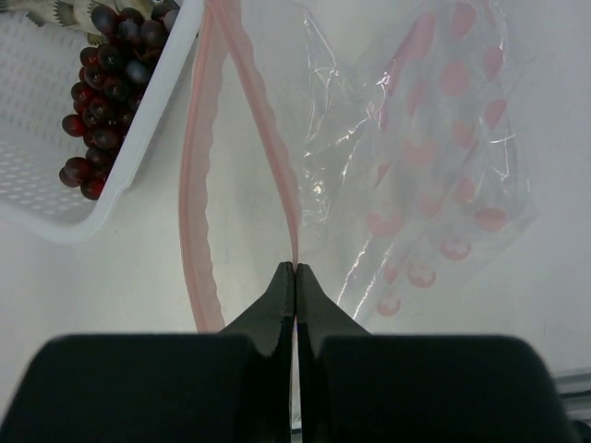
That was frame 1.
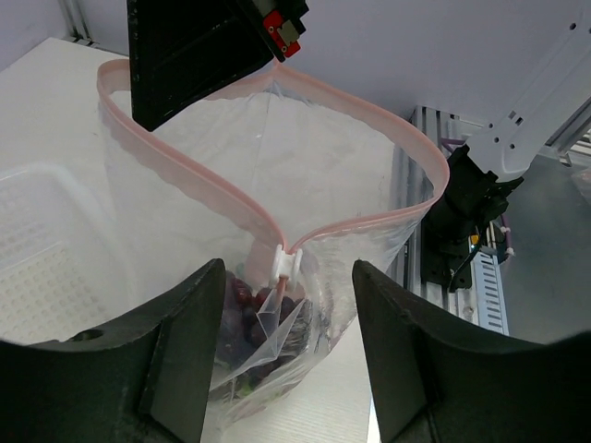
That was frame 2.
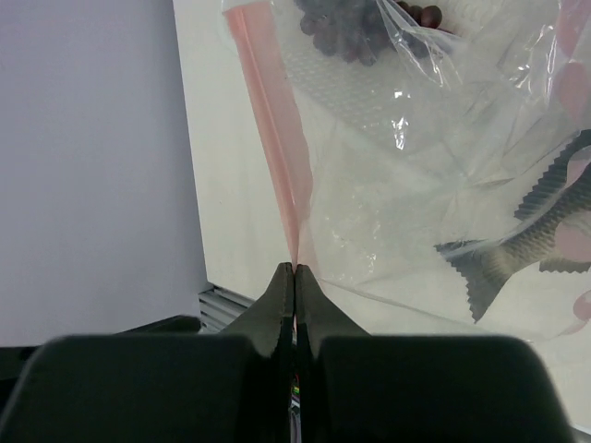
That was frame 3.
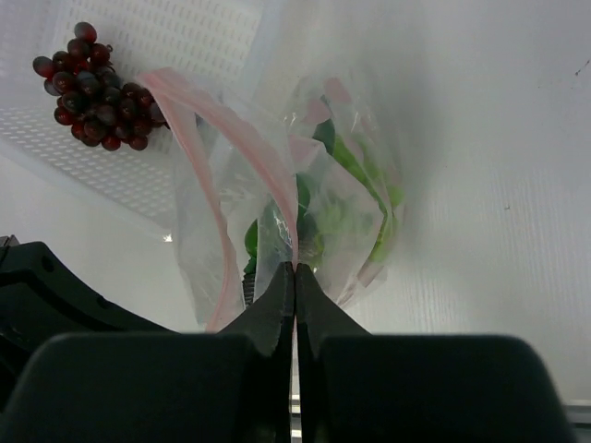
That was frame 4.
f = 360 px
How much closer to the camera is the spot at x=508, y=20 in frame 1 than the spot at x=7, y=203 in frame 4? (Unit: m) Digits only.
0.163

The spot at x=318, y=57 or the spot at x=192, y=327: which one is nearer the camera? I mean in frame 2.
spot at x=192, y=327

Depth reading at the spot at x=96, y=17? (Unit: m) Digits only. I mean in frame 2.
0.741

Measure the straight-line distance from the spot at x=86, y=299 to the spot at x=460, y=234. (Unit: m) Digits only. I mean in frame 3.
0.655

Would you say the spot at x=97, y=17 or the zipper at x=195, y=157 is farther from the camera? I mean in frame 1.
zipper at x=195, y=157

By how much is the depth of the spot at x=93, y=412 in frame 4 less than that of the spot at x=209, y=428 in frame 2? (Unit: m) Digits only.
0.324

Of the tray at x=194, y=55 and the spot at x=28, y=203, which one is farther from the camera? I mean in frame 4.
spot at x=28, y=203

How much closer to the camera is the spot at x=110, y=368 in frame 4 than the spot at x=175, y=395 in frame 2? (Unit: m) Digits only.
0.053

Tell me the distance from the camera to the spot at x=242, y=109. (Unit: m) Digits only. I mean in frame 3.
0.574

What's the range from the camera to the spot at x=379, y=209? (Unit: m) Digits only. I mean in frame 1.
0.350

